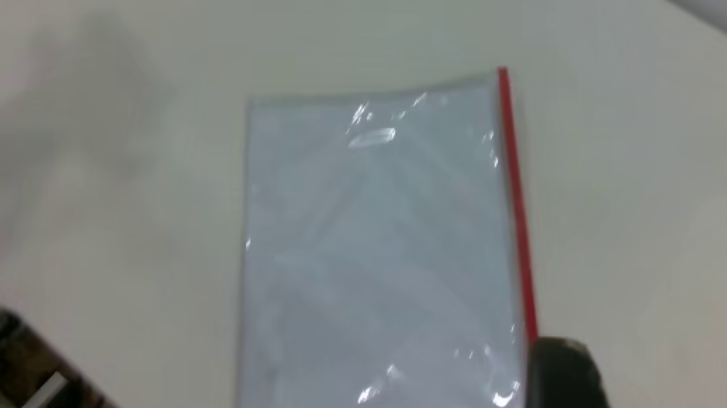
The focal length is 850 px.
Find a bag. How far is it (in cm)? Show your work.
Position in the image: (380, 283)
Opposite edges: (242, 270), (530, 270)
Apparent size = 530 - 242 = 288 px
True size ≈ 23.3 cm
Depth = focal length · true size / apparent size = 850 · 23.3 / 288 = 68.8 cm
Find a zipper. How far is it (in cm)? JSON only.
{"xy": [516, 213], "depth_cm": 70.3}
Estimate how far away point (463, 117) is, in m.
0.745
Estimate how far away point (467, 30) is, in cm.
78.5
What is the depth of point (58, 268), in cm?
71.0
